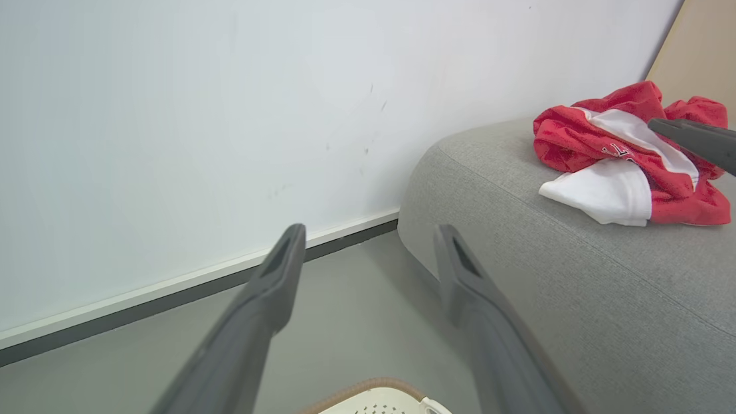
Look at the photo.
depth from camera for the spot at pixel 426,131 Somewhere near 76.3 cm.
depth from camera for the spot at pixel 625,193 Somewhere near 38.2 cm.
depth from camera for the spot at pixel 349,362 Somewhere near 57.2 cm.
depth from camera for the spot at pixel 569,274 Somewhere near 40.6 cm.
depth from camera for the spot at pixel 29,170 Somewhere near 39.9 cm.
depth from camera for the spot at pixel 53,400 Somewhere near 45.7 cm.
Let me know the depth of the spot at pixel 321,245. Estimated at 76.4 cm.
